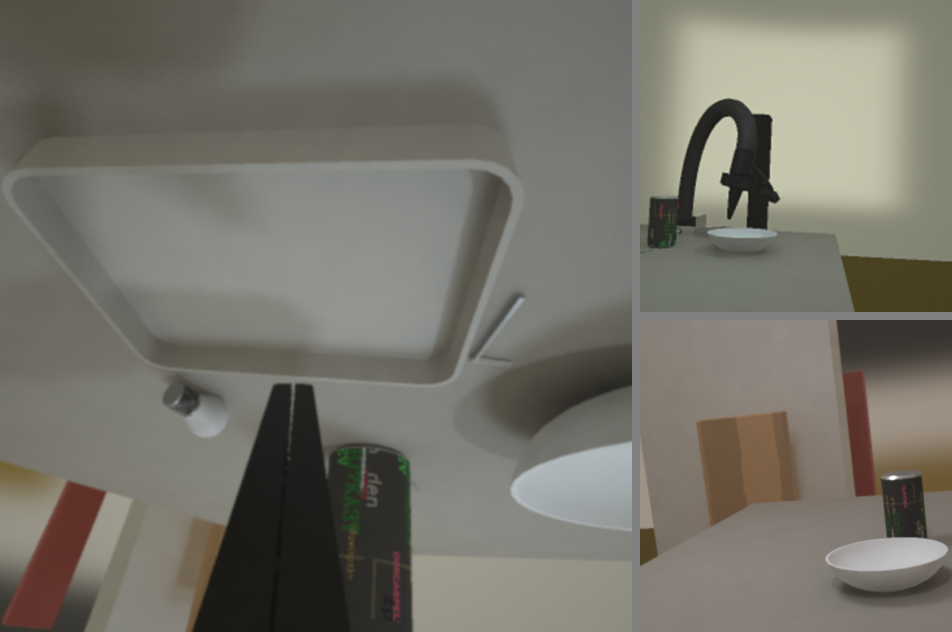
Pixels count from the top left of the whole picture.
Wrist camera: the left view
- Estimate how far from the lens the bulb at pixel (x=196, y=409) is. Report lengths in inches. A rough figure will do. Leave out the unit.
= 10
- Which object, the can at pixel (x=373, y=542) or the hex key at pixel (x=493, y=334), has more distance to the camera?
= can
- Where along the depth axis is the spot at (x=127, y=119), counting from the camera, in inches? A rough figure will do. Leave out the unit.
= 5
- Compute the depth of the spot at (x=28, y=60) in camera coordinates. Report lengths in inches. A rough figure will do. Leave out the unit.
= 4
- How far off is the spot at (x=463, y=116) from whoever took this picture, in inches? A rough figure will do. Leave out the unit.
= 4
